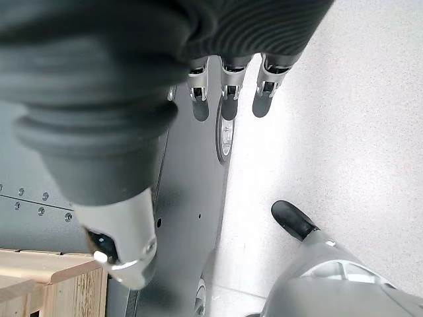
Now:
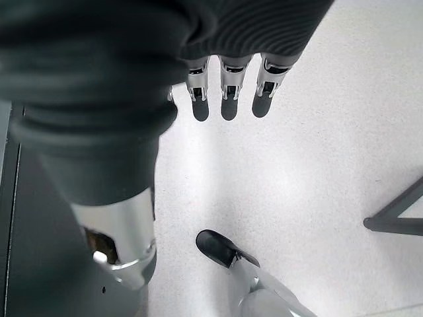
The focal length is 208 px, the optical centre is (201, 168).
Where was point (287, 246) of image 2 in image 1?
[375, 236]
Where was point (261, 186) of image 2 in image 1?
[356, 167]
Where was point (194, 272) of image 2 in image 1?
[265, 235]
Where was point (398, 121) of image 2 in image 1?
out of view
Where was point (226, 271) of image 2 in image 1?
[299, 243]
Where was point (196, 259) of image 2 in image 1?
[269, 225]
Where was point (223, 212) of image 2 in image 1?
[305, 186]
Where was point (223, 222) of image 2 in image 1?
[303, 196]
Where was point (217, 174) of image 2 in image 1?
[306, 147]
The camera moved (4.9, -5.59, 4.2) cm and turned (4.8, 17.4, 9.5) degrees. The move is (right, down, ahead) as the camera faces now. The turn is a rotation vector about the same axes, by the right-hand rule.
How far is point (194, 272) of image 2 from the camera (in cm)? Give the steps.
Same point in image 1: (265, 235)
Lens distortion: small
With the camera's turn undone = (265, 235) rotated by (-4.8, -17.4, -9.5) degrees = (212, 245)
Parallax in y = 245 − 272 = -27 px
Pixels from centre = 245 − 168 = 77 px
Depth = (focal length × move down − pixels from centre × move ahead) / parallax = (208 × (-5.59) − 77 × 4.2) / (-27) = (-1162.72 − 323.4) / (-27) = -1486.12 / (-27) = 55.0 cm
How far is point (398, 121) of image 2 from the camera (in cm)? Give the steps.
Same point in image 1: out of view, so can't triangulate
Depth by eye ≈ 62.3 cm
